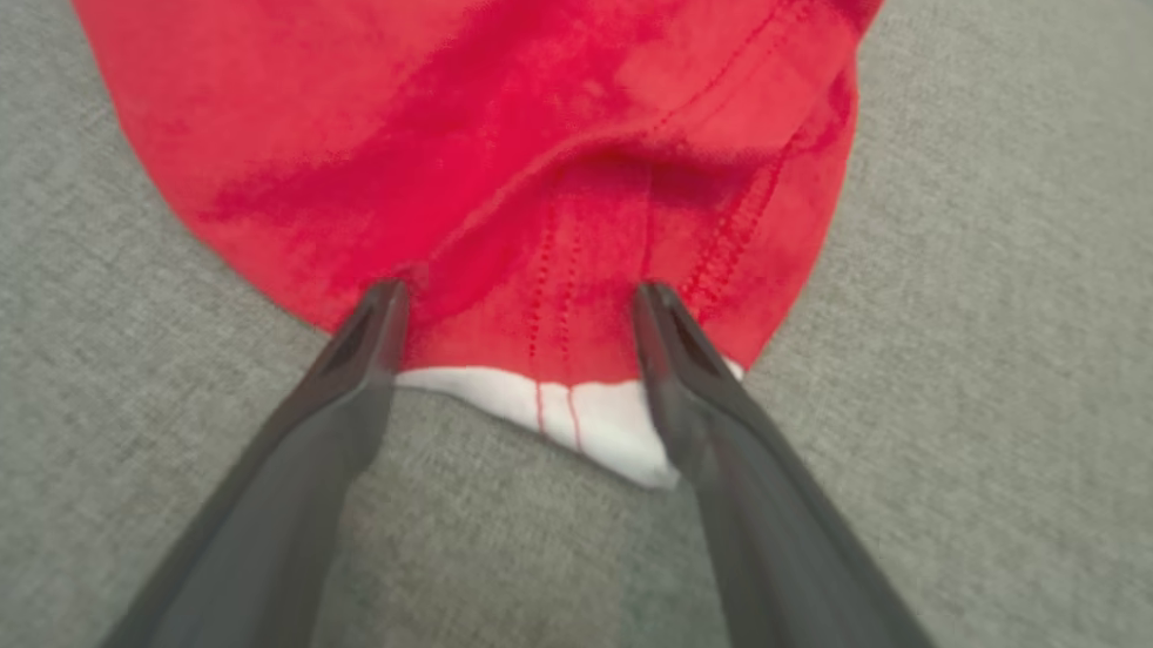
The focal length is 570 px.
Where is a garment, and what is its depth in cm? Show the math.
Location: (480, 76)
Opposite edges: (149, 174), (842, 174)
Span in pixels = 842 − 149 = 693 px
True span ≈ 12.7 cm
Depth = focal length × true span / span in pixels = 570 × 12.7 / 693 = 10.4 cm
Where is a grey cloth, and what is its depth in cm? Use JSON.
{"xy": [26, 366], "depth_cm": 8.6}
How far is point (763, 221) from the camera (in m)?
0.104
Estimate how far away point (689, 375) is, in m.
0.081
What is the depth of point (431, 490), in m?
0.083
